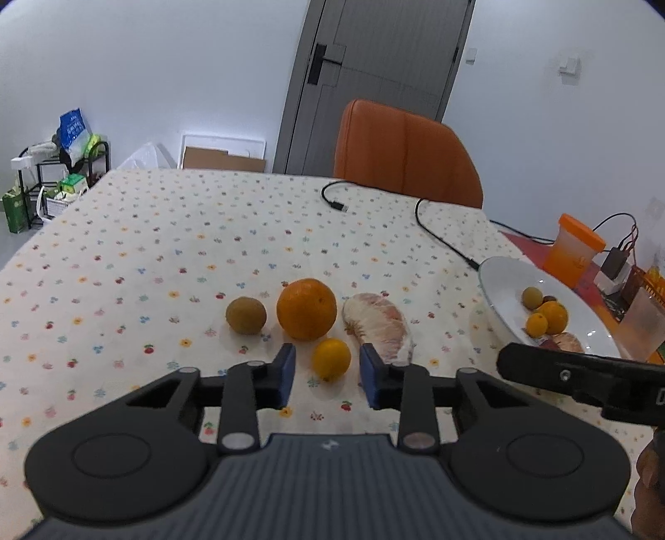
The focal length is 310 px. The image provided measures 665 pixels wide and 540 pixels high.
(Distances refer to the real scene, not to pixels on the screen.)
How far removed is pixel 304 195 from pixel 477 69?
58.84 inches

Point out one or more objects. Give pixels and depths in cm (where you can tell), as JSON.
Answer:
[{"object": "plate", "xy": [499, 287], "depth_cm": 30.6}, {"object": "small yellow-orange fruit", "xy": [331, 359], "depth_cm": 18.2}, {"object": "black cable", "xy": [441, 237]}, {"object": "orange chair", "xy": [403, 154], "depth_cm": 67.9}, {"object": "brown-green round fruit", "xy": [246, 316], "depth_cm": 19.6}, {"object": "orange-lidded cup", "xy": [574, 249], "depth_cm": 39.8}]

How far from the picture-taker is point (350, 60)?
132.1 centimetres

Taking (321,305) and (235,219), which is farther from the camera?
(235,219)

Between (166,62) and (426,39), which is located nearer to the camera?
(166,62)

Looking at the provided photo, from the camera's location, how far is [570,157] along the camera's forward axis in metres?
0.771

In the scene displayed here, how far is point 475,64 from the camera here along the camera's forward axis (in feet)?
4.024

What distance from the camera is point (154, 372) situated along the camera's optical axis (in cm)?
15.9

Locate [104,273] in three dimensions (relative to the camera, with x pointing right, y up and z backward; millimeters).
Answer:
(-190, 3, -210)

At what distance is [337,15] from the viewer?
3.789ft

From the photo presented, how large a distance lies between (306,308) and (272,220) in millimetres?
179

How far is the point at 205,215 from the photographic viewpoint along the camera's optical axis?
32.6cm

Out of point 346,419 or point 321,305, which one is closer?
point 346,419

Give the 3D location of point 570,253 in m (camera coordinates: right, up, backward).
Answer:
(0.408, 0.040, -0.406)

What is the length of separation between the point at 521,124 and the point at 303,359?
1.336 metres

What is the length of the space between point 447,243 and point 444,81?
158.7 cm

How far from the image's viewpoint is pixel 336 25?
46.93 inches

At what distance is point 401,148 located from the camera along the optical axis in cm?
66.6
